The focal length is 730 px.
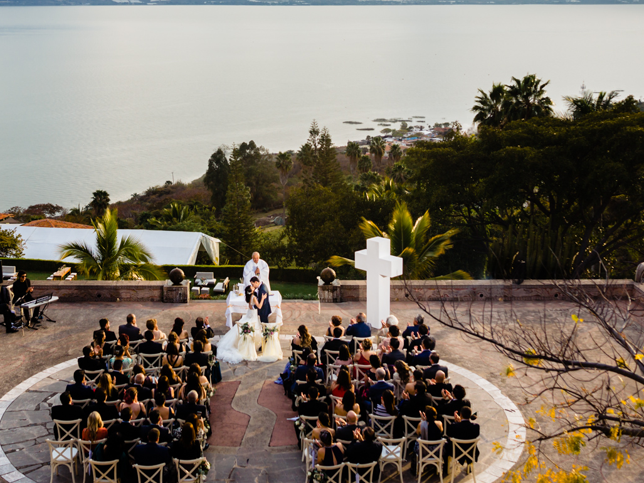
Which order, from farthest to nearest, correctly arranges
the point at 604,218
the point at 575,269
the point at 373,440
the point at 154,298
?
1. the point at 604,218
2. the point at 575,269
3. the point at 154,298
4. the point at 373,440

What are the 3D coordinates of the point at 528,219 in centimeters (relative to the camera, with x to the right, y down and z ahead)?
(854, -92, 3120)

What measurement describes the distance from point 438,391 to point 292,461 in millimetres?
2352

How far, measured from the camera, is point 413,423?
35.1 ft

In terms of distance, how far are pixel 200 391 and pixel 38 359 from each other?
15.9ft

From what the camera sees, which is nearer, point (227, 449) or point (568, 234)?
point (227, 449)

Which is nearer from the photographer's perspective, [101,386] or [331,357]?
[101,386]

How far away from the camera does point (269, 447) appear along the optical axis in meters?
11.2

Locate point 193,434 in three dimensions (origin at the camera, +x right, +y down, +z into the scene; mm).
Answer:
(-1666, 2490, 9445)

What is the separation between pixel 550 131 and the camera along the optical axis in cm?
2866

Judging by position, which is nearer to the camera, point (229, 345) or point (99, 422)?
point (99, 422)

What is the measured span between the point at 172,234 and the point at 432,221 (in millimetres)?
12022

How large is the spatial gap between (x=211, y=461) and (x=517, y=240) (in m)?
12.6

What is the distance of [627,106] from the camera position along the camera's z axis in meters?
32.2

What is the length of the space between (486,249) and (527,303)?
15352mm

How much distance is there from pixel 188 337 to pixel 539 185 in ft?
63.7

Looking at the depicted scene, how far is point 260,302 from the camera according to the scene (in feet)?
49.8

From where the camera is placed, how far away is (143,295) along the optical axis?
1771 cm

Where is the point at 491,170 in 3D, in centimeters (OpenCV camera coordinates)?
(681, -287, 3017)

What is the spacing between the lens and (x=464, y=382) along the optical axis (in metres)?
13.6

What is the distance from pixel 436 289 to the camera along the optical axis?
17749 millimetres

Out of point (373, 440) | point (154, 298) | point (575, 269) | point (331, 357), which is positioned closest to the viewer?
point (373, 440)

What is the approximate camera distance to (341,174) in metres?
75.6
